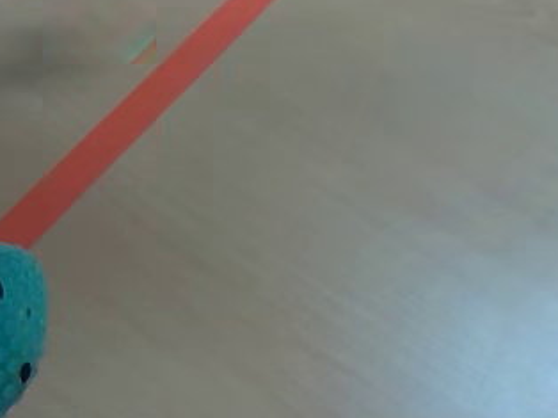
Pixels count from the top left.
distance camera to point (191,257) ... 12 in.
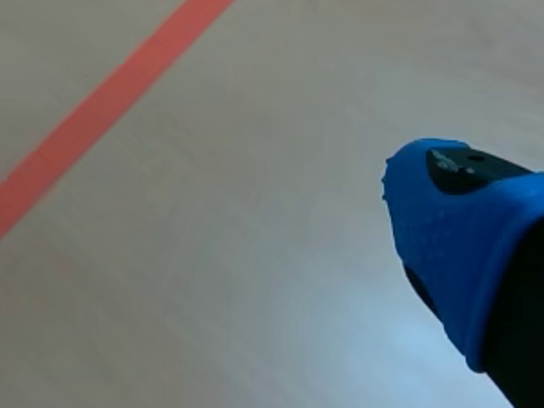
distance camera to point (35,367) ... 11 in.
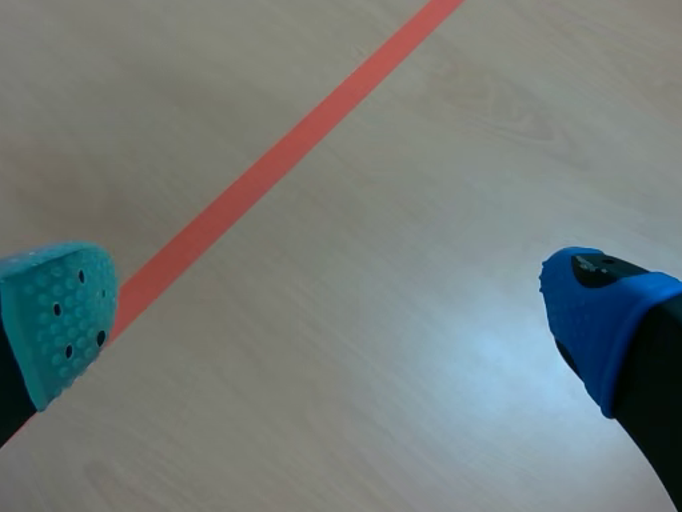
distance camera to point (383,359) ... 12 in.
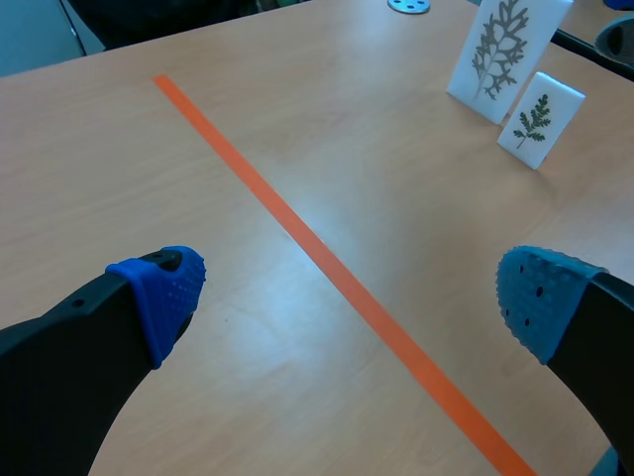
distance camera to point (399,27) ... 23 in.
